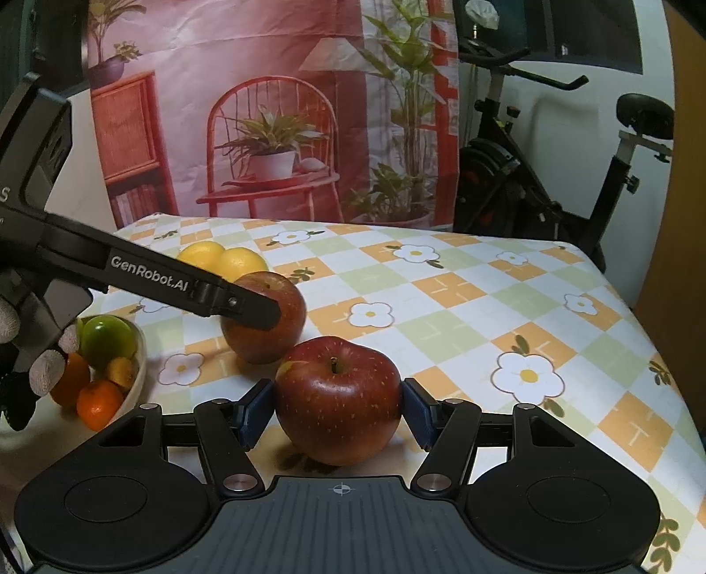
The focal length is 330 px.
Taking depth into account, what's the distance between the red apple located at [338, 398] and the surface at [95, 272]? (in inches) Reply in plain English.
Roughly 4.2 in in a straight line.

farther from camera: the red apple located at [338, 398] or the surface at [177, 208]? Reply in plain English.
The surface at [177, 208] is deeper.

Guess how far the surface at [488, 91] is from the lens. (in inches) Reply in plain English.
The camera is 39.4 in from the surface at [488, 91].

Order the surface at [95, 272] and the surface at [504, 88] by distance to the camera: which is closest? Reply in plain English.
The surface at [95, 272] sits closer.

Find out if the surface at [311, 189] is farther than 30 in from the camera
Return a boolean.
true

Depth to the surface at [363, 88], please. (in inches) Reply in plain English.
The depth is 35.6 in.

What is the true 3D distance from the surface at [363, 88] to the surface at [177, 208]? (in inches) Reply in plain English.
About 27.9 in.

how far away is the surface at [110, 264] from the camera in this shot
(in inches) Reply in plain English.
The camera is 4.2 in from the surface at [110, 264].

